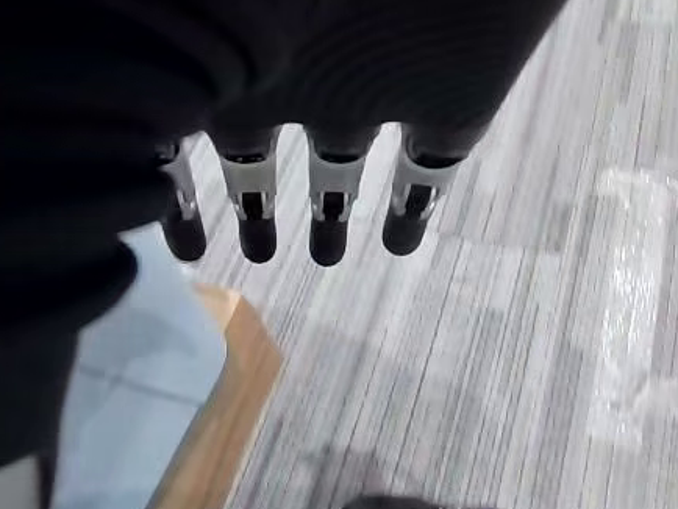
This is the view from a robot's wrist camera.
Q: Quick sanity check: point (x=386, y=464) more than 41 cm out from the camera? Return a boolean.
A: true
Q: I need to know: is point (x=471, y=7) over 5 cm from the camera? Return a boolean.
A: true
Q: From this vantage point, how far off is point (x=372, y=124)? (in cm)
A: 9
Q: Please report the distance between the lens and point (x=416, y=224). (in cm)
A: 22
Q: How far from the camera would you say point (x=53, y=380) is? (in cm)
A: 6
